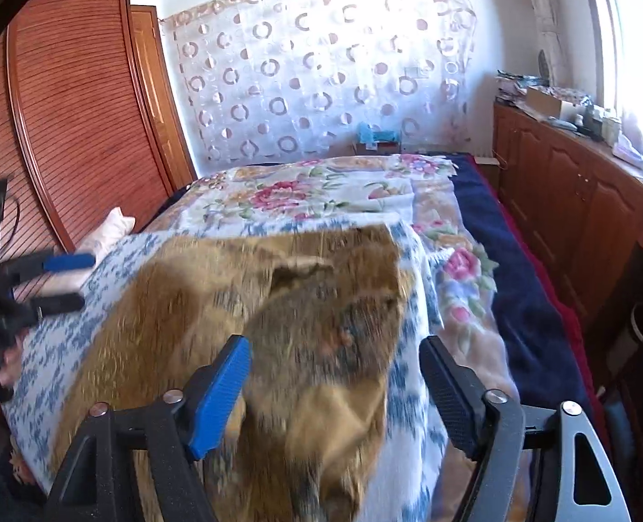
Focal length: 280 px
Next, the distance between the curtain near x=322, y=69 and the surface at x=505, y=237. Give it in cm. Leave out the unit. 166.2
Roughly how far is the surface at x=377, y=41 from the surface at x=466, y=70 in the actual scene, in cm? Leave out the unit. 63.0
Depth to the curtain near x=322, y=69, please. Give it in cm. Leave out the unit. 162.4
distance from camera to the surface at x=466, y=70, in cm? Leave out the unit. 140.0
